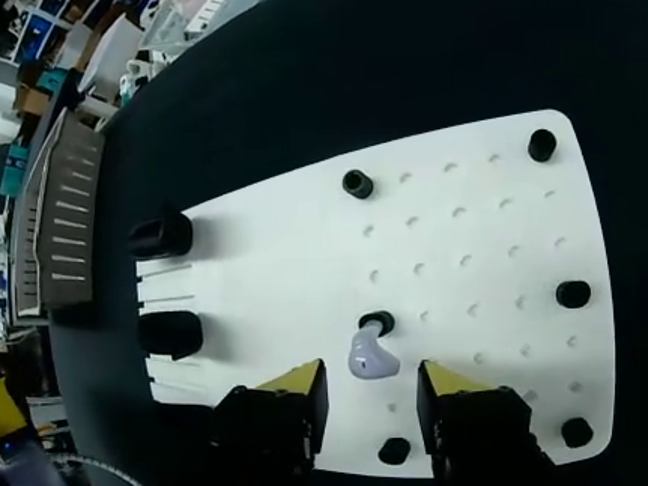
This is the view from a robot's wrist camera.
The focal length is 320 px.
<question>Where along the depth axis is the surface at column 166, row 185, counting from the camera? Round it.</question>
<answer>Maybe 23 cm.</answer>
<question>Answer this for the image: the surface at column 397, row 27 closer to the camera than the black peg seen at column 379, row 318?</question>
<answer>No</answer>
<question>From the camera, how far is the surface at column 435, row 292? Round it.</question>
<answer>Roughly 12 cm.</answer>
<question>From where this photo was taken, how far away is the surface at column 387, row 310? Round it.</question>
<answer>It's roughly 13 cm from the lens.</answer>
